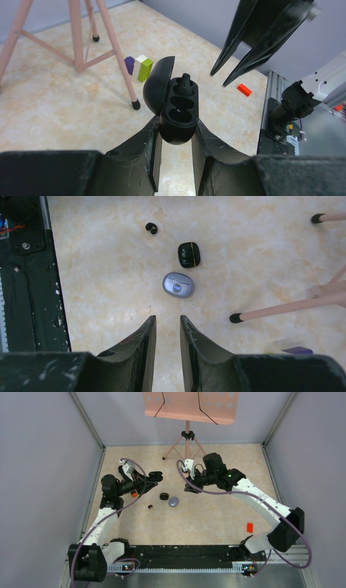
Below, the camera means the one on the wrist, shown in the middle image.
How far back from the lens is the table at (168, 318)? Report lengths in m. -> 0.364 meters
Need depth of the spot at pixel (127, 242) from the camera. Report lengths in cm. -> 38.6 centimeters
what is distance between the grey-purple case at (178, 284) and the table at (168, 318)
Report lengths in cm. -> 7.4 centimeters
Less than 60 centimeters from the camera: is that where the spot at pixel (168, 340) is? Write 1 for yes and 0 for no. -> 1
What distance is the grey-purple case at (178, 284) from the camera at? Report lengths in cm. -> 34.5 centimeters
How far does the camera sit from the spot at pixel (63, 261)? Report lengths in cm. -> 38.1 centimeters
